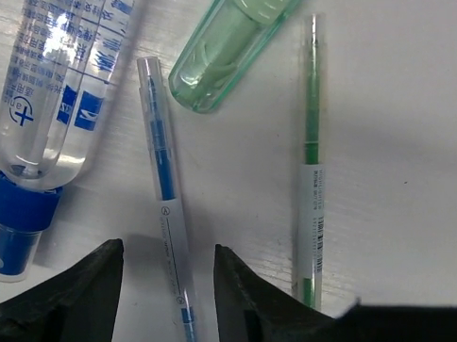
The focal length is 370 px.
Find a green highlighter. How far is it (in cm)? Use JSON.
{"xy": [232, 42], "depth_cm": 13.6}
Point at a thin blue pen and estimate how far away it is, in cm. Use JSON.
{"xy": [171, 217], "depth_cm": 15.4}
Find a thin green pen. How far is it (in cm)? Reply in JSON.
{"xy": [310, 160], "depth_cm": 14.8}
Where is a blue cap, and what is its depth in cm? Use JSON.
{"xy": [25, 203], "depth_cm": 13.0}
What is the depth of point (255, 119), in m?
0.143
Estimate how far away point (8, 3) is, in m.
0.133
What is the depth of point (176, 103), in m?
0.143
